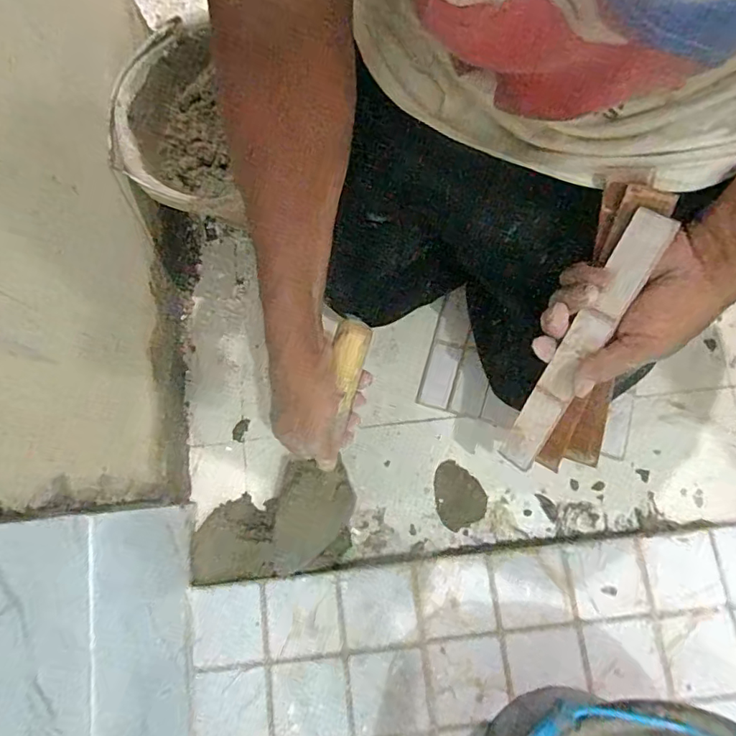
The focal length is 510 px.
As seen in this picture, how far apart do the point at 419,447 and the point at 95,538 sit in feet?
1.171

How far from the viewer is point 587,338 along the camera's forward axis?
1.361 feet

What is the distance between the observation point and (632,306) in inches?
15.33

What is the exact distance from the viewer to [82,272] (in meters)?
0.463

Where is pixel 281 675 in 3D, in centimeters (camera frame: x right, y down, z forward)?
(-9.2, 32.6, 53.8)

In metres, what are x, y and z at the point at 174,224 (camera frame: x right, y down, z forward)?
(-0.261, -0.194, 0.683)

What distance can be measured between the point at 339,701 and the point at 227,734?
0.391 ft

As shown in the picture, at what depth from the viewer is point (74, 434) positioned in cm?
42.3

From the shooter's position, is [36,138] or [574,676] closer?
[36,138]

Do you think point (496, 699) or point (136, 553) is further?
point (496, 699)

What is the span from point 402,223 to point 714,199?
258 mm

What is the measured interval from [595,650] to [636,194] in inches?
17.91

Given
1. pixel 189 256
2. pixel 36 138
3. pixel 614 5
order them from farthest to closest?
pixel 189 256 > pixel 36 138 > pixel 614 5

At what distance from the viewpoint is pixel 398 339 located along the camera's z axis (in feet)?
2.127

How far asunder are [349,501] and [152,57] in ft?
1.811

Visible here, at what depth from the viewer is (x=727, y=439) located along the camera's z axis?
601 millimetres

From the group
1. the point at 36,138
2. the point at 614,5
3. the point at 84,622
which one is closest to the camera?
the point at 614,5

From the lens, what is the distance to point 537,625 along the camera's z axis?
0.545 m

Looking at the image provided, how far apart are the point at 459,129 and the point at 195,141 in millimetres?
326

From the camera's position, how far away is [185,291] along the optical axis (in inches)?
26.68

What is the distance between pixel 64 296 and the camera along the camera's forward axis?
0.431m

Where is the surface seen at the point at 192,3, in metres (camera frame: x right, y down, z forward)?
(-0.280, -0.582, 0.810)

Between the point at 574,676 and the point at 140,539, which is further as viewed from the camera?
the point at 574,676
